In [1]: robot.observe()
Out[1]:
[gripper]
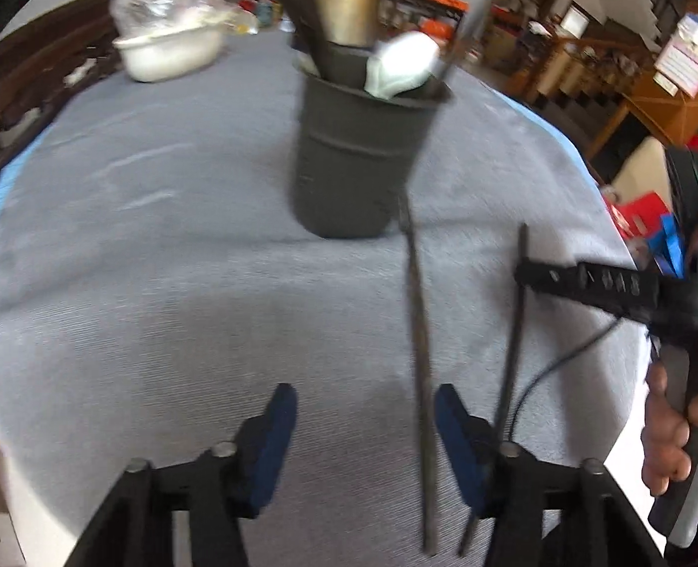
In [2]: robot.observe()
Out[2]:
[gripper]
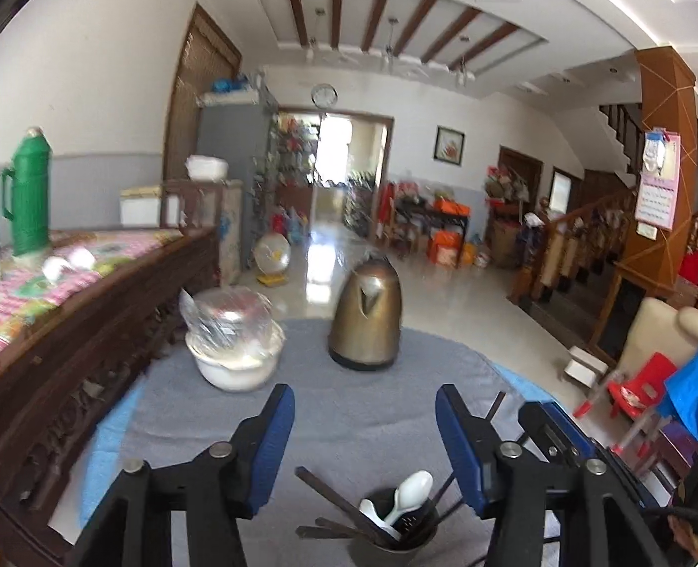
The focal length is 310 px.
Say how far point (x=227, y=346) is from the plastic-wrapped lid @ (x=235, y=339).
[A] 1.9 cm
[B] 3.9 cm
[A]
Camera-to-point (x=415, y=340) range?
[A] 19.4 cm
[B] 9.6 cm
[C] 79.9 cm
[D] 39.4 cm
[C]
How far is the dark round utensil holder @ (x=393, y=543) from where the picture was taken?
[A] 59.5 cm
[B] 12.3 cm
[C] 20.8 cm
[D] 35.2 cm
[C]
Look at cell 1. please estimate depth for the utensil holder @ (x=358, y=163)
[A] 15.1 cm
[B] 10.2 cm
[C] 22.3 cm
[A]
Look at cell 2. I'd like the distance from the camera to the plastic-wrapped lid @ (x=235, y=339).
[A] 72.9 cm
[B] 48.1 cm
[B]
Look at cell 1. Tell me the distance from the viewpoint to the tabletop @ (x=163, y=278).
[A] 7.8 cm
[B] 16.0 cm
[B]
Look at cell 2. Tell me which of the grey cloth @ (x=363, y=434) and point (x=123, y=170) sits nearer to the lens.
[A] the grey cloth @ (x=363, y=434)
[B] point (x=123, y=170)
[A]
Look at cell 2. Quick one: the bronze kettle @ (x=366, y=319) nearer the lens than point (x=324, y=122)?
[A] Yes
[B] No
[A]
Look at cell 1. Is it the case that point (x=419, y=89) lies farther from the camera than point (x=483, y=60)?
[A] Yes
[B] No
[B]
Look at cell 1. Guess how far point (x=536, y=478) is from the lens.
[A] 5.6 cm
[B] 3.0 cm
[A]
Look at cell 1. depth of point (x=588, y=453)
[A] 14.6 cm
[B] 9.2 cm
[A]
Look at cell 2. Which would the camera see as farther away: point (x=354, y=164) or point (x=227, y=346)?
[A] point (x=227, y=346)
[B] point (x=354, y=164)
[B]
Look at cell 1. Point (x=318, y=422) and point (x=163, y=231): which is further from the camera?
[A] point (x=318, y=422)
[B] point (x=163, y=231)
[B]
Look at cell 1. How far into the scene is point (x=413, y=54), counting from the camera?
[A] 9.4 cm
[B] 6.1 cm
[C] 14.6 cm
[C]
